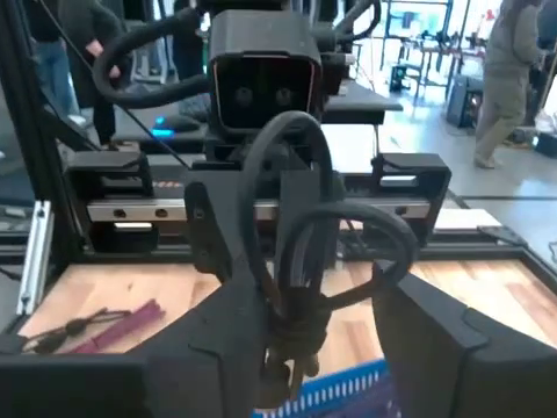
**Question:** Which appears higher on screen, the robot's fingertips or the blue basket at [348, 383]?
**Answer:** the robot's fingertips

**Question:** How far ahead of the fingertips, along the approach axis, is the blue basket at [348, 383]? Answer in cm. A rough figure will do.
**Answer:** 18 cm

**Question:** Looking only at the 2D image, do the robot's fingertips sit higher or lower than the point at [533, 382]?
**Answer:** higher

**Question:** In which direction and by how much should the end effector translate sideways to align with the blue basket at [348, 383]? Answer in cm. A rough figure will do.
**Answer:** right by 5 cm

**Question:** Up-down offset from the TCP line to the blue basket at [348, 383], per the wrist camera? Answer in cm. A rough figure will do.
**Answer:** down by 22 cm

